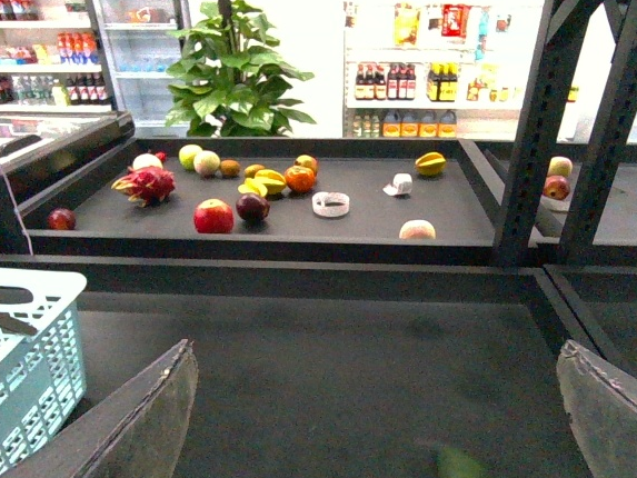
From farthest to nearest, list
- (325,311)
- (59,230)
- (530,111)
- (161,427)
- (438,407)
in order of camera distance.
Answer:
(59,230) > (325,311) > (530,111) > (438,407) > (161,427)

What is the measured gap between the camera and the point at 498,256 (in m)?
0.818

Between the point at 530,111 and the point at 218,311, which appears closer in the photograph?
the point at 530,111

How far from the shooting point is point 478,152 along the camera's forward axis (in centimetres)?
136.5

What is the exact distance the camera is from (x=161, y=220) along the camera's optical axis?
45.06 inches

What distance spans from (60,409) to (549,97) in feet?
2.710

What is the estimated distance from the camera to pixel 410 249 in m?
0.878

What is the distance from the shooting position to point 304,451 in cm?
55.8

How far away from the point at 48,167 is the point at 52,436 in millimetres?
870

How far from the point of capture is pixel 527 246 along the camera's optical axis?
85.0cm

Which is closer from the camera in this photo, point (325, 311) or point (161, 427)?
point (161, 427)

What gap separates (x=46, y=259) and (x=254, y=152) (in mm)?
837

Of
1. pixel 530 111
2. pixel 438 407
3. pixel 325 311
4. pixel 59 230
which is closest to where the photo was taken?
pixel 438 407

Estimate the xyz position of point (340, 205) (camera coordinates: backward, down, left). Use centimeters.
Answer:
(-116.5, -8.8, -5.9)

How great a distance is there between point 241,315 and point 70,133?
0.943 meters

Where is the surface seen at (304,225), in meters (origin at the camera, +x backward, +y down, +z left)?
(-1.111, -0.034, 0.035)

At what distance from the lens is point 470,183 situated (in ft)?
4.184

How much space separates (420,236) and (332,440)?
533mm

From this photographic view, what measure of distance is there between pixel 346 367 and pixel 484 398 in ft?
0.676

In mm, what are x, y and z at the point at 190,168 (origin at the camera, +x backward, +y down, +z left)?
(-1453, -228, 414)

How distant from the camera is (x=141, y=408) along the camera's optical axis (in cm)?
7.6

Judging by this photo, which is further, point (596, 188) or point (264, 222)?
point (264, 222)

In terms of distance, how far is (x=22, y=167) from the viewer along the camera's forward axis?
43.96 inches
